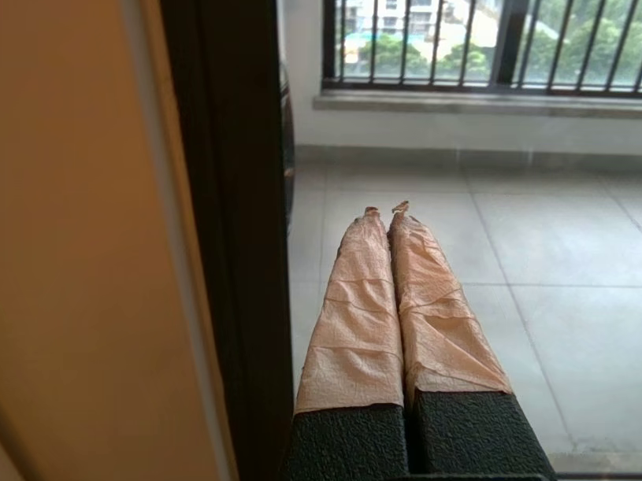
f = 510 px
[request] Tell me how far into the scene point (243,297) sits, measured from the camera. (Unit: centimetres)
[reply] 66.9 cm
[request] How much farther from the viewer is point (561,442) than point (270,264), in centimetres?
[reply] 47.9 cm
[request] Point (61,131) to point (243,297), how far, in centimetres?
[reply] 30.7 cm
[request] Say how far point (109,420) is from point (212,480). (Unit: centimetres)
[reply] 18.6 cm
[request] Quick one: depth of point (176,455), in centimetres?
[reply] 72.1 cm
[request] Point (61,131) is it farther from camera than point (109,420)? Reply YES or NO.
[reply] NO
